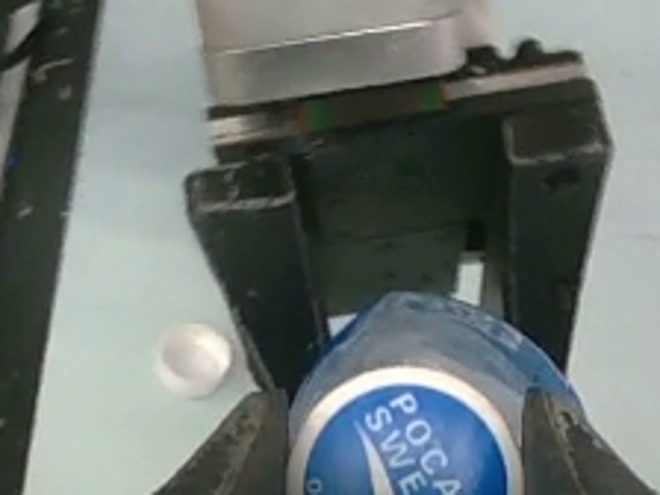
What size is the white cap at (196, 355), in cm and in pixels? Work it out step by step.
Real span ≈ 3.3 cm
Endpoints: (177, 394), (210, 328)
Span in the image = √((210 - 177)² + (394 - 328)²) = 74 px
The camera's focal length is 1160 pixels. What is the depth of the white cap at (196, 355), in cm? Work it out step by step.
Depth = focal length · real span / span in the image = 1160 · 3.3 / 74 = 51.7 cm
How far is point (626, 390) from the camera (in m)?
0.57
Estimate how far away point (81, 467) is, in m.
0.46
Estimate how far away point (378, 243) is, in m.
0.27
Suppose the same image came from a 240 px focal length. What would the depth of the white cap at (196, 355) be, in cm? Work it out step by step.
Depth = focal length · real span / span in the image = 240 · 3.3 / 74 = 10.7 cm
